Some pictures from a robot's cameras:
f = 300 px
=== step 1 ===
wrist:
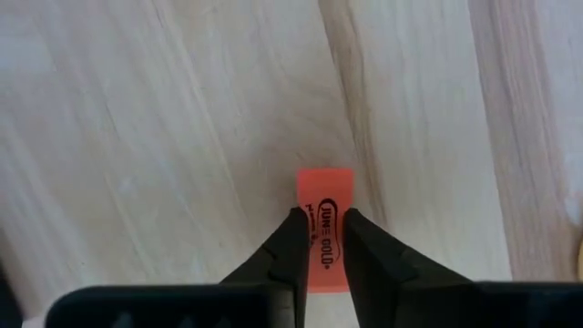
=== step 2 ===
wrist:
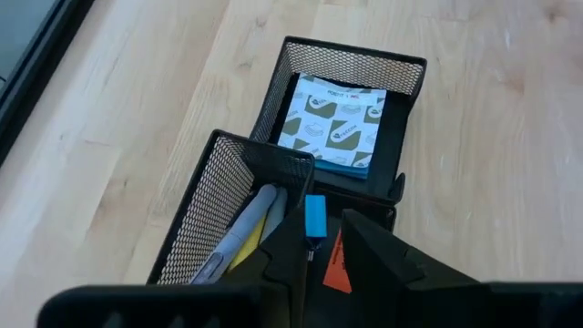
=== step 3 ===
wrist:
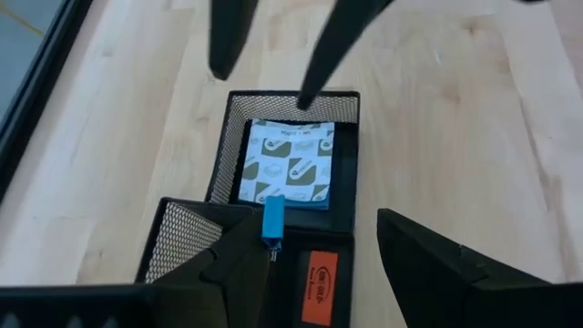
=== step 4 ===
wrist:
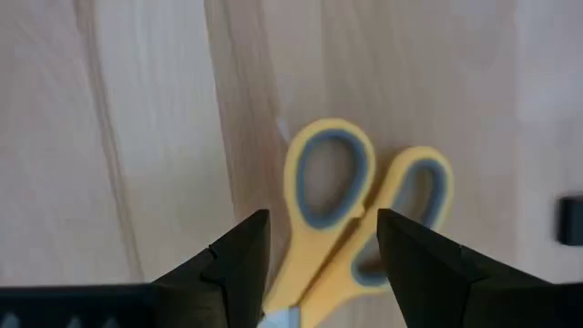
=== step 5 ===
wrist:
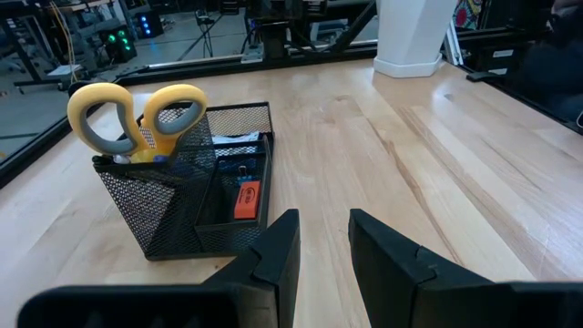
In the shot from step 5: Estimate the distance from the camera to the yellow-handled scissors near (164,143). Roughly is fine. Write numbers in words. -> twenty-one centimetres
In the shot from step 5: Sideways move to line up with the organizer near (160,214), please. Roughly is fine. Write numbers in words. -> left: eleven centimetres
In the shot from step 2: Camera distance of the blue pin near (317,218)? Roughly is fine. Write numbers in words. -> ten centimetres
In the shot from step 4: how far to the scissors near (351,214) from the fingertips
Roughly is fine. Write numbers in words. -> three centimetres
